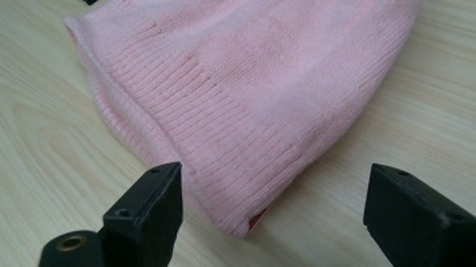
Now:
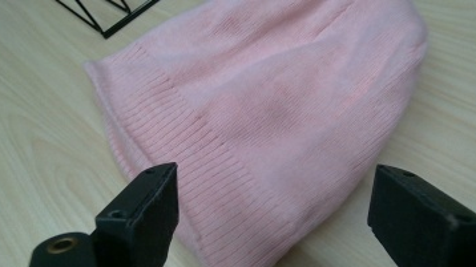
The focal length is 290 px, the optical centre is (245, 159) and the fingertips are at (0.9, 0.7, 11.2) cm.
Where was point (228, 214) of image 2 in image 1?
[224, 148]
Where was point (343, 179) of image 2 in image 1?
[349, 98]
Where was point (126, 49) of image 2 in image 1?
[110, 3]
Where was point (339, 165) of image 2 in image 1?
[344, 85]
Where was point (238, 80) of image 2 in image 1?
[230, 18]
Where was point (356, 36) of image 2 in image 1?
out of view
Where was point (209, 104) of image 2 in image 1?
[199, 43]
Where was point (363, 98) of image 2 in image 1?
[366, 18]
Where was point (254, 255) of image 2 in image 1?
[256, 183]
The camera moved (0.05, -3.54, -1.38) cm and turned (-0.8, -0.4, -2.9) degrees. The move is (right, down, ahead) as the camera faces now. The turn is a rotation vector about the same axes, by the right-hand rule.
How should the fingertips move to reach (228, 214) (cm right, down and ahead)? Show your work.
Match in image 1: (224, 148)
Lens distortion: small
Corrected for the turn = (224, 148) rotated by (0.8, 0.4, 2.9) degrees = (227, 143)
Parallax in y = 143 - 214 = -71 px
Pixels from centre = 143 - 159 = -16 px
Depth = (focal length × move down - pixels from centre × move ahead) / parallax = (290 × (-3.54) - (-16) × (-1.38)) / (-71) = (-1026.6 - 22.08) / (-71) = -1048.68 / (-71) = 14.8 cm
Right of the camera = (x - centre x) × depth / focal length = (228 - 245) × 14.8 / 290 = -0.9 cm
Down from the camera = (y - centre y) × depth / focal length = (214 - 159) × 14.8 / 290 = 2.8 cm
Offset = (right, down, depth) - fingertips = (-0.9, 2.8, 14.8) - (0.9, 0.7, 11.2) = (-1.8, 2.1, 3.6) cm
Between the fingers? no
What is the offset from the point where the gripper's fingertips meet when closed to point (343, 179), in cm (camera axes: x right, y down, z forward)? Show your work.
Match in image 1: (349, 98)
Lens distortion: small
Corrected for the turn = (349, 98) rotated by (0.8, 0.4, 2.9) degrees = (355, 99)
Parallax in y = 99 - 179 = -80 px
Pixels from centre = 99 - 159 = -60 px
Depth = (focal length × move down - pixels from centre × move ahead) / parallax = (290 × (-3.54) - (-60) × (-1.38)) / (-80) = (-1026.6 - 82.8) / (-80) = -1109.4 / (-80) = 13.9 cm
Right of the camera = (x - centre x) × depth / focal length = (343 - 245) × 13.9 / 290 = 4.7 cm
Down from the camera = (y - centre y) × depth / focal length = (179 - 159) × 13.9 / 290 = 1.0 cm
Offset = (right, down, depth) - fingertips = (4.7, 1.0, 13.9) - (0.9, 0.7, 11.2) = (3.8, 0.3, 2.7) cm
Between the fingers? no
